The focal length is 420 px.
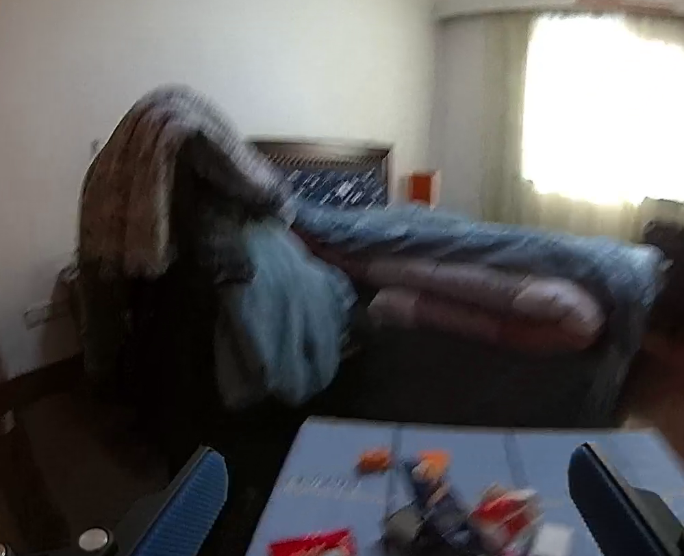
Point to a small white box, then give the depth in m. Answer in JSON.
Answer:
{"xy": [550, 548], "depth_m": 0.322}

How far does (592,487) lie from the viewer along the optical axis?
8.5 centimetres

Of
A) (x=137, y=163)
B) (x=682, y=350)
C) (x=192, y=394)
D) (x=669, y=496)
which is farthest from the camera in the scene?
(x=682, y=350)

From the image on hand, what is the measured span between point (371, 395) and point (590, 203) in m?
2.742

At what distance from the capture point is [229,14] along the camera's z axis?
2124mm

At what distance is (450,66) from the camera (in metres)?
3.521

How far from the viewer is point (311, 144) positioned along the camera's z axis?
2744 millimetres

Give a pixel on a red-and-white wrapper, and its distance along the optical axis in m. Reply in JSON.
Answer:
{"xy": [502, 507], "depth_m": 0.354}

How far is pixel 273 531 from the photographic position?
0.398 meters

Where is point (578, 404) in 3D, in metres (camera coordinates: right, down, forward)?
(0.481, 0.253, 0.736)

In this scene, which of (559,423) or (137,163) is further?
(559,423)

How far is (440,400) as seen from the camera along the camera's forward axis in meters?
0.954

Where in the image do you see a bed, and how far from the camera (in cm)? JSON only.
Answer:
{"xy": [468, 285], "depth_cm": 89.5}

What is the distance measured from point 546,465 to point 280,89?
261.7 cm

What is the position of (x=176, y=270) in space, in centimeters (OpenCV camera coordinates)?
(-31.7, -2.0, 76.5)

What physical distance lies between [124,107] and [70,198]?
20.88 inches

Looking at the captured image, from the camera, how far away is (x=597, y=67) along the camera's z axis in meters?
2.612

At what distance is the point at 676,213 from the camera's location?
239.9 centimetres

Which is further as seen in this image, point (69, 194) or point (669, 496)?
point (69, 194)

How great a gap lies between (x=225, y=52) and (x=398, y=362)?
6.955 feet
